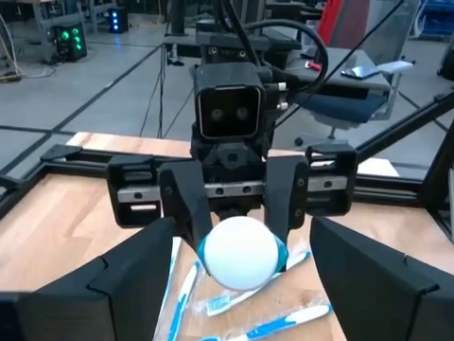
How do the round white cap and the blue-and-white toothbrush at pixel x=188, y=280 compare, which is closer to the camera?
the round white cap
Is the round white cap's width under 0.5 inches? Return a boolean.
false
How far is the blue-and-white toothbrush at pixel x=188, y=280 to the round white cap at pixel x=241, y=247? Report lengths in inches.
12.7 inches
